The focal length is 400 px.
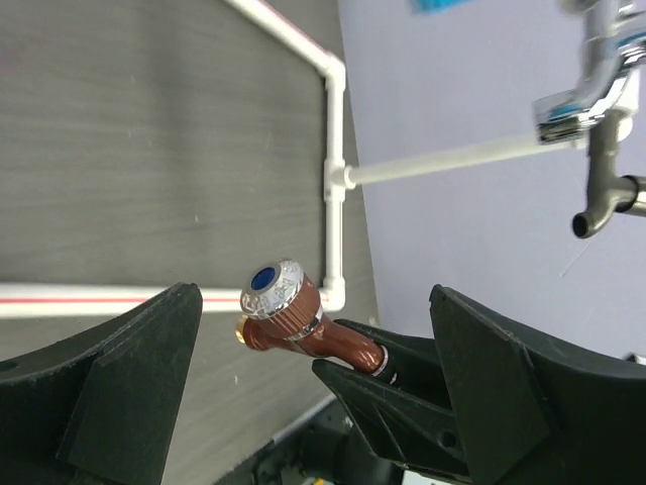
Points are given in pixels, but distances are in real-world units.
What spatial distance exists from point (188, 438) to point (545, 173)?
2.009ft

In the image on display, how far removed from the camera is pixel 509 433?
0.289ft

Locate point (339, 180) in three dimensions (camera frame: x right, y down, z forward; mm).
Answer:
(24, -98, 608)

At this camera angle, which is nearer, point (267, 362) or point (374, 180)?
point (267, 362)

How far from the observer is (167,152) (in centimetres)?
41.3

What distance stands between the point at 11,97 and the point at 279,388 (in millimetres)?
418

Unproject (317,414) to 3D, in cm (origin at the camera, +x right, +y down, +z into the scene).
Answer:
(-1.0, 24.7, 57.5)

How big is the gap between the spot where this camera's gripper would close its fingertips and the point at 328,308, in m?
0.436

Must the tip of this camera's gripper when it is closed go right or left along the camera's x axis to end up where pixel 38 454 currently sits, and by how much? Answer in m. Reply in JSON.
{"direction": "left", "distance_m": 0.044}

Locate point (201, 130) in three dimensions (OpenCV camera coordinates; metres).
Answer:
(-0.140, -0.129, 0.449)

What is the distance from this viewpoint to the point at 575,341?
61.9 cm

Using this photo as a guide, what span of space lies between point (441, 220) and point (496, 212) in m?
0.094

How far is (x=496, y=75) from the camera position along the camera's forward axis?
2.077ft

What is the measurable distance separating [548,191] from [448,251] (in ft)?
0.613

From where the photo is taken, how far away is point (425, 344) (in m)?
0.236

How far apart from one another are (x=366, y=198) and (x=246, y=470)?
0.518m

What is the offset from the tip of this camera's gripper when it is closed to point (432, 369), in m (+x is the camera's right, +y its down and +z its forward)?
(0.067, 0.054, 0.082)

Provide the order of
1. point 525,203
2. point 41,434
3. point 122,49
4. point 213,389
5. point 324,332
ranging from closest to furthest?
point 41,434 → point 324,332 → point 122,49 → point 213,389 → point 525,203

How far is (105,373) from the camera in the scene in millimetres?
83

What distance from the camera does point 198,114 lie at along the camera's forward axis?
1.471 feet

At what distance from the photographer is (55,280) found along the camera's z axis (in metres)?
0.322

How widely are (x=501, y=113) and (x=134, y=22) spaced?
0.535 meters

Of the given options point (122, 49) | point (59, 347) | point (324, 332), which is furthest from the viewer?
point (122, 49)

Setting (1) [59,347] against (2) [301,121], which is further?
(2) [301,121]

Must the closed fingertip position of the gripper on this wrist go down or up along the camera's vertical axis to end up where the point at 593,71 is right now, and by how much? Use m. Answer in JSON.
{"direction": "up", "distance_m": 0.096}

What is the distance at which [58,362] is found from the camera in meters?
0.075

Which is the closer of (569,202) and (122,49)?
(122,49)
